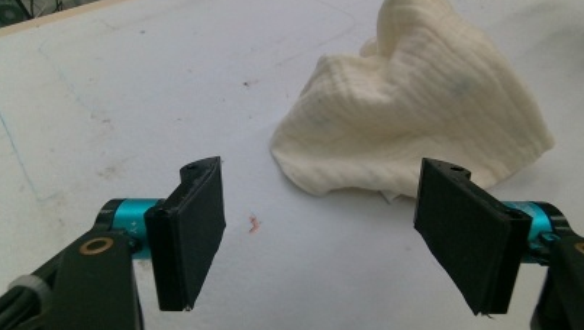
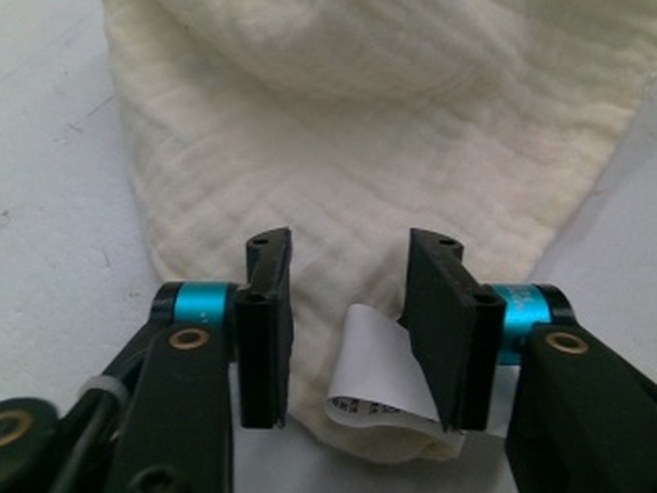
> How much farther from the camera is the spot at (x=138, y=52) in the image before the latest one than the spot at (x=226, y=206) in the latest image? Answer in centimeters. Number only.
20.6
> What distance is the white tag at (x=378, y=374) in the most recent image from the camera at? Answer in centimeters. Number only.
8.2
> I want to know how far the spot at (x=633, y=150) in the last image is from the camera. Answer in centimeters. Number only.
13.9
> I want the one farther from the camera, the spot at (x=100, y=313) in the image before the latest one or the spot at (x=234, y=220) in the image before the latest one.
spot at (x=234, y=220) in the image before the latest one
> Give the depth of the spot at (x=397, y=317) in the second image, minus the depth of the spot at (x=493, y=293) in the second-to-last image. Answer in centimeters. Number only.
2.6
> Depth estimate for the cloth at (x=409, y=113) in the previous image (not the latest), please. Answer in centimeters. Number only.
18.0
